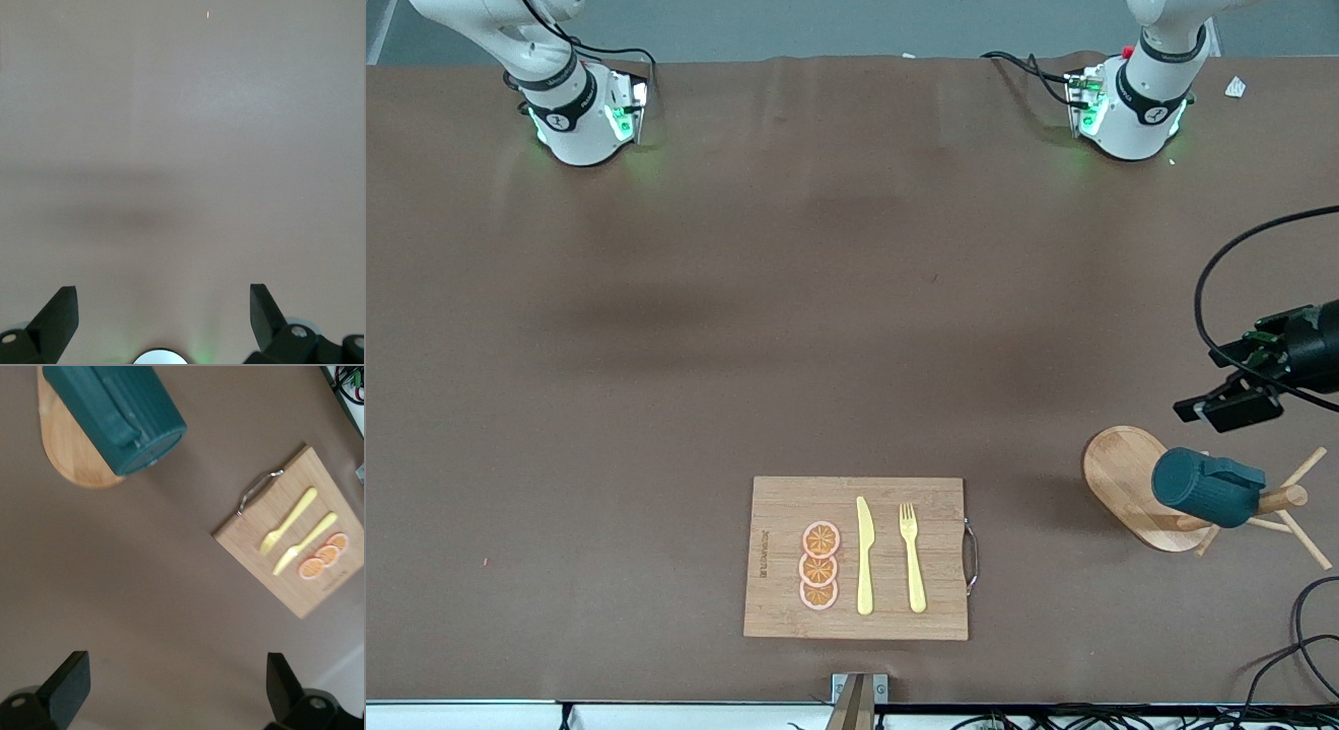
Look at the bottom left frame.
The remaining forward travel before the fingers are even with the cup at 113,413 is 61 mm.
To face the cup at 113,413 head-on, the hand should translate 49 mm left and 158 mm up.
